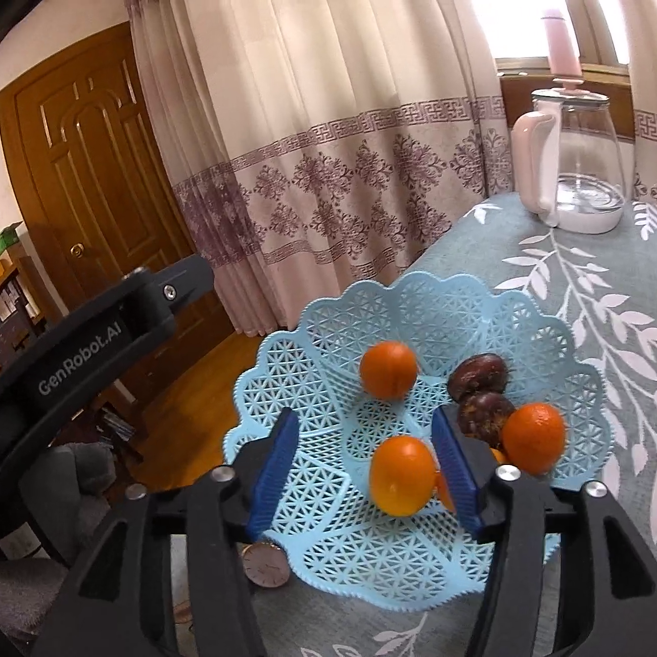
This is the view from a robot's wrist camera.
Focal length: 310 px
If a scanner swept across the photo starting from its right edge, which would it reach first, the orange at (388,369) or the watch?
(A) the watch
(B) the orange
B
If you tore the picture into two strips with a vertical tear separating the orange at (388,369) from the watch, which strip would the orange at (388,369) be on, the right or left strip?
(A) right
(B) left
A
